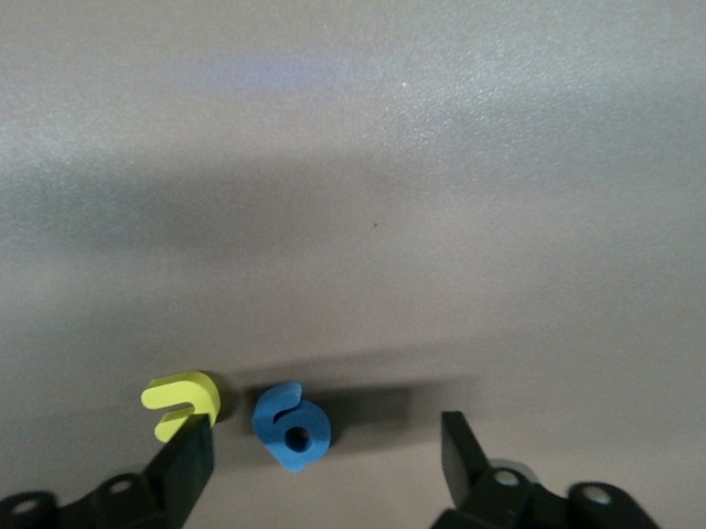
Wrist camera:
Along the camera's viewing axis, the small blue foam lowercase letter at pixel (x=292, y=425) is 6 inches out.
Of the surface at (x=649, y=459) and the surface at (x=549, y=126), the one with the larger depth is the surface at (x=649, y=459).
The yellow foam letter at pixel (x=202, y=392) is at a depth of 6 inches.
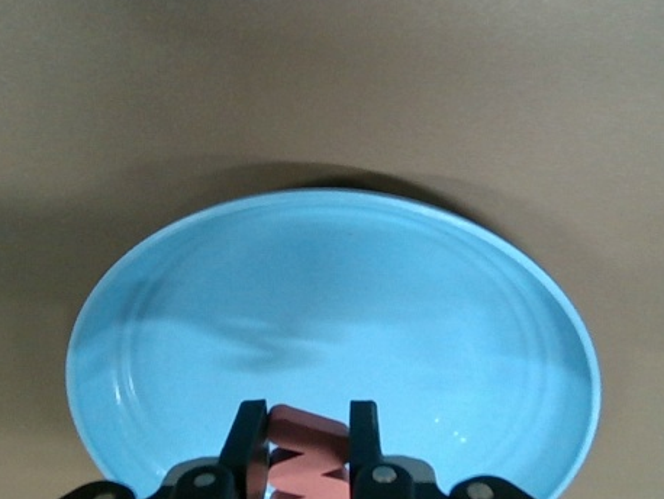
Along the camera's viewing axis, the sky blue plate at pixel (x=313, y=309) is 8 inches out.
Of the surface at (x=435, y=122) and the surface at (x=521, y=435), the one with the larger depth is the surface at (x=521, y=435).
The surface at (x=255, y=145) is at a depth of 7 inches.
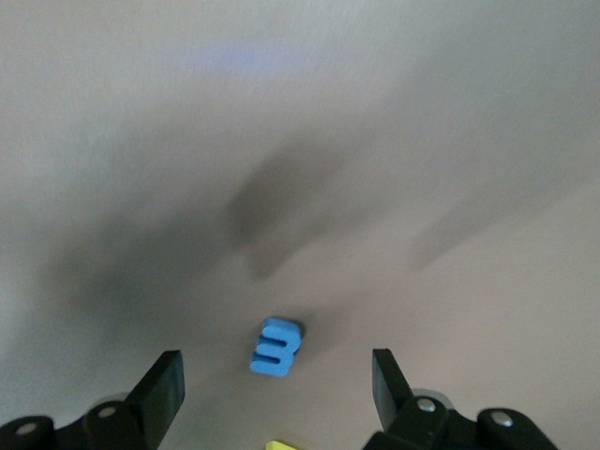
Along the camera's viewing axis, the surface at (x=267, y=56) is 6 inches out.
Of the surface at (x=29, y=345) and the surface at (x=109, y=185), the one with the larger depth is the surface at (x=29, y=345).
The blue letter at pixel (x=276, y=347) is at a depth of 8 inches.
